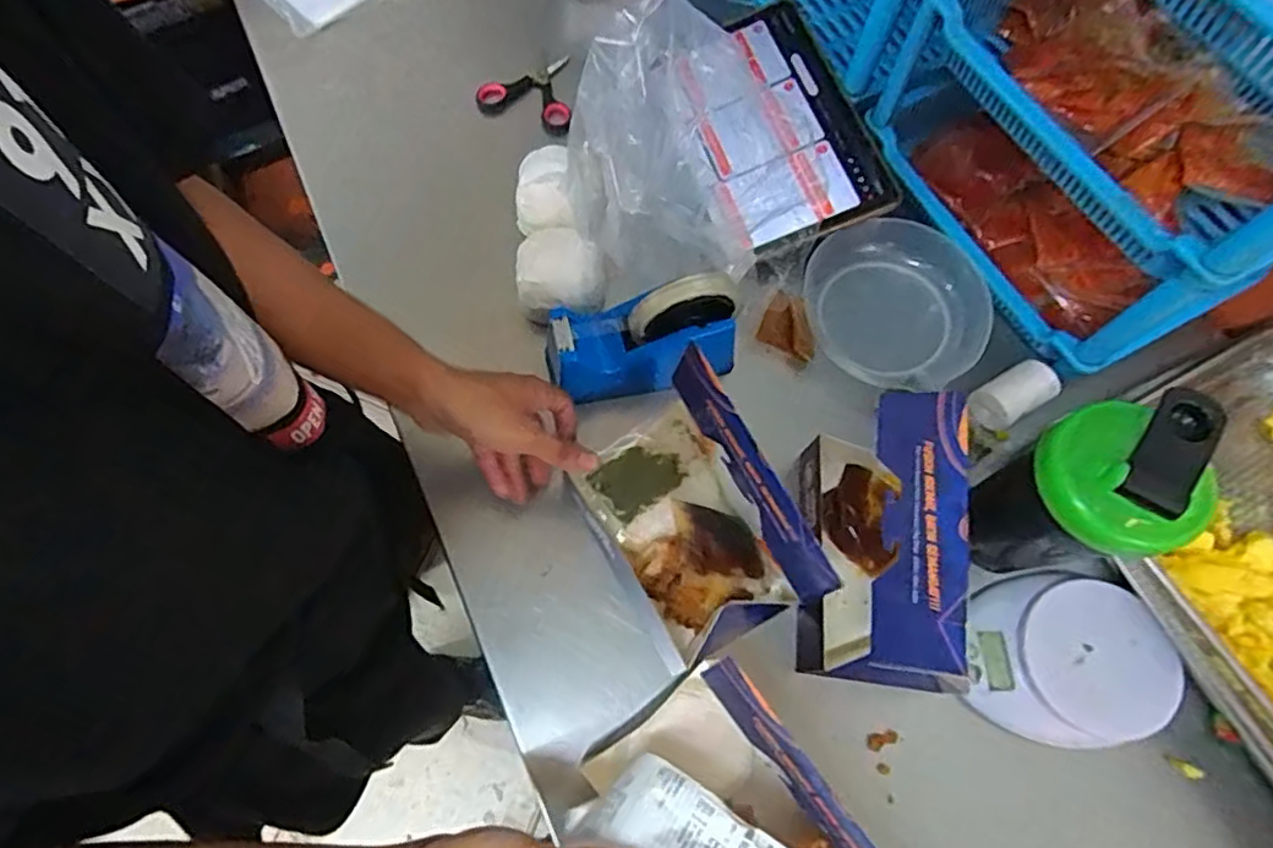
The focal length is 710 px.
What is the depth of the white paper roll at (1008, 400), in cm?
59.0
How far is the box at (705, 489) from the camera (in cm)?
50.4
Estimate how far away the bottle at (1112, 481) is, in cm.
46.8
